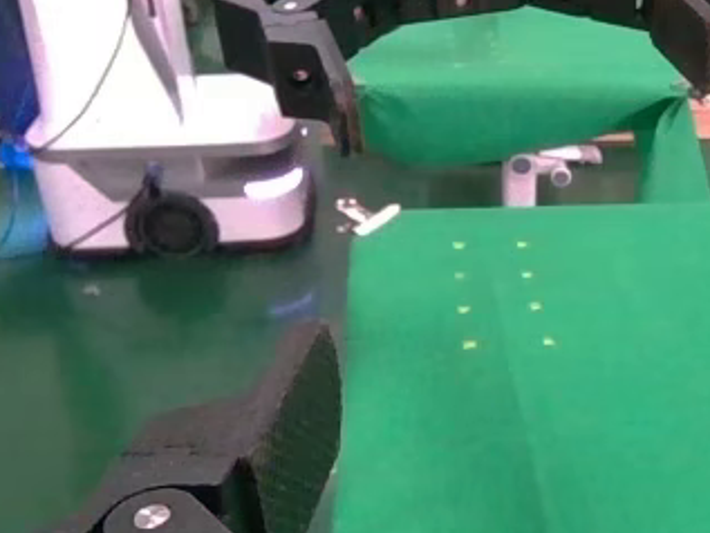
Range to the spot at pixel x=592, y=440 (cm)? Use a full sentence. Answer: The z-distance from the camera to the spot at pixel x=592, y=440 is 80.3 centimeters.
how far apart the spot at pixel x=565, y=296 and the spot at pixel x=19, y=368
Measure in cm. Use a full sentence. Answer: The distance separating the spot at pixel x=565, y=296 and the spot at pixel x=19, y=368 is roughly 131.5 centimeters.
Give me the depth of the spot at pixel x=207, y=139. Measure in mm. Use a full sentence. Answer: In camera coordinates, the spot at pixel x=207, y=139 has a depth of 2194 millimeters.
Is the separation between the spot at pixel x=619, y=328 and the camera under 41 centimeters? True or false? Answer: false
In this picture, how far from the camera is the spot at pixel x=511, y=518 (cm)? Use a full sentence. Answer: Looking through the camera, the spot at pixel x=511, y=518 is about 73.9 centimeters away.
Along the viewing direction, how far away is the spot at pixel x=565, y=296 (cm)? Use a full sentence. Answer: From the viewpoint of this photo, the spot at pixel x=565, y=296 is 99.2 centimeters away.
